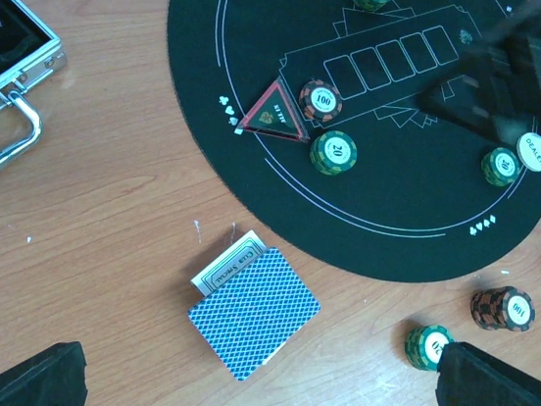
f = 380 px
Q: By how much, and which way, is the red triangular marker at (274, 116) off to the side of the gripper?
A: For the red triangular marker at (274, 116): 1.2 centimeters right.
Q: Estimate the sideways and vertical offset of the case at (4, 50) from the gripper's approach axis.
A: Aligning the claw with the case at (4, 50) in the gripper's own frame takes 19.8 centimeters left and 7.3 centimeters up.
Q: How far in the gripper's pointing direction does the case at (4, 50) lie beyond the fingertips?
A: 24.8 centimeters forward.
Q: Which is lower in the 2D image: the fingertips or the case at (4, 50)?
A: The fingertips are lower in the 2D image.
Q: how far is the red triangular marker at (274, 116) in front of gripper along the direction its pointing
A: 30.3 centimeters in the pointing direction.
